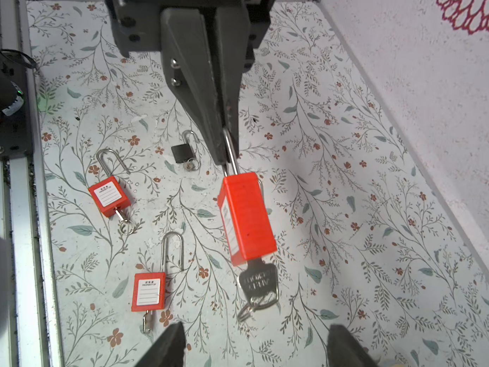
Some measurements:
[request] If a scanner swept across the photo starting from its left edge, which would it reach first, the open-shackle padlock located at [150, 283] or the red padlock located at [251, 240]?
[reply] the open-shackle padlock
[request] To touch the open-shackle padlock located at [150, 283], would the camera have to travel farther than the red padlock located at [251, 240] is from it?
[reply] yes
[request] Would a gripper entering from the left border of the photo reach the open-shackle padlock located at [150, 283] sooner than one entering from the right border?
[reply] yes
